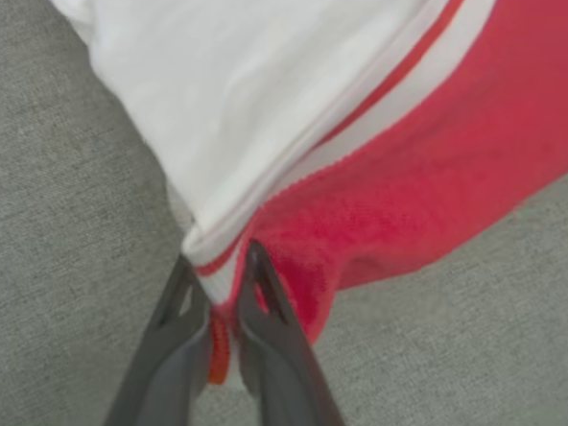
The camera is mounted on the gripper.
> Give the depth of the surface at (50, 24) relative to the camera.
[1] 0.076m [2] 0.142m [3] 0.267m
2
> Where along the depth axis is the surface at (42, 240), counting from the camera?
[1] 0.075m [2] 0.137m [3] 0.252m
2
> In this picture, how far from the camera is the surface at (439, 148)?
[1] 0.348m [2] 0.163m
2
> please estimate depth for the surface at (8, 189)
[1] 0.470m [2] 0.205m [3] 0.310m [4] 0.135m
4
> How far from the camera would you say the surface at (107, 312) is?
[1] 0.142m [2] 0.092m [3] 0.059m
1
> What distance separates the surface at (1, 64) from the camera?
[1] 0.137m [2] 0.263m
1
